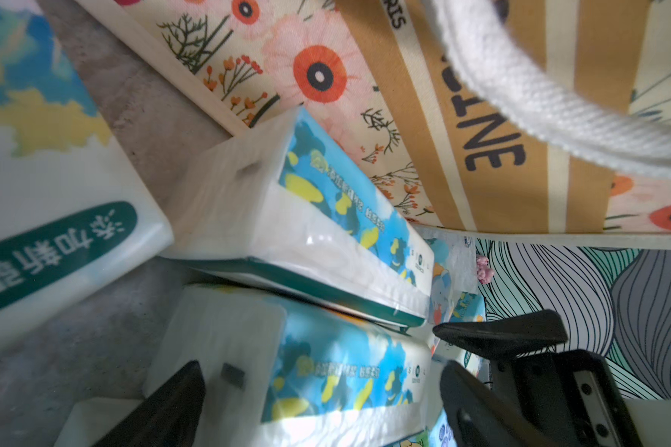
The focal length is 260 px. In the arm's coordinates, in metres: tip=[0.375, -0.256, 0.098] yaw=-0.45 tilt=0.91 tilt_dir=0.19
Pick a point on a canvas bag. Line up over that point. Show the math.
Canvas bag: pixel (477, 149)
Going straight down, the gripper lands at: (322, 368)
Error right in the image ≈ 0.099 m
Error up in the image ≈ 0.092 m
Image right, in the arm's axes = (cos(yaw), sin(yaw)) = (cos(-0.45), sin(-0.45)) = (0.900, -0.435)
Image up, in the arm's axes = (-sin(yaw), cos(yaw)) = (0.435, 0.900)
Move = error right · image right + error up · image up = 0.099 · (0.900, -0.435) + 0.092 · (0.435, 0.900) = (0.129, 0.040) m
Target = tip + move = (0.375, -0.256) + (0.129, 0.040) = (0.504, -0.216) m
Length of the move = √(0.129² + 0.040²) = 0.135 m
Lined up already (within 0.02 m)? 0.135 ≥ 0.02, so no
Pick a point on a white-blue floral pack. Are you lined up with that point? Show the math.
White-blue floral pack: pixel (238, 338)
Going straight down, the gripper lands at: (322, 368)
Error right in the image ≈ -0.023 m
Error up in the image ≈ 0.011 m
Image right, in the arm's axes = (cos(yaw), sin(yaw)) = (cos(-0.45), sin(-0.45)) = (0.900, -0.435)
Image up, in the arm's axes = (-sin(yaw), cos(yaw)) = (0.435, 0.900)
Move = error right · image right + error up · image up = -0.023 · (0.900, -0.435) + 0.011 · (0.435, 0.900) = (-0.016, 0.020) m
Target = tip + move = (0.375, -0.256) + (-0.016, 0.020) = (0.359, -0.236) m
Length of the move = √((-0.016)² + 0.020²) = 0.026 m
Lined up (within 0.02 m)? 0.026 ≥ 0.02, so no
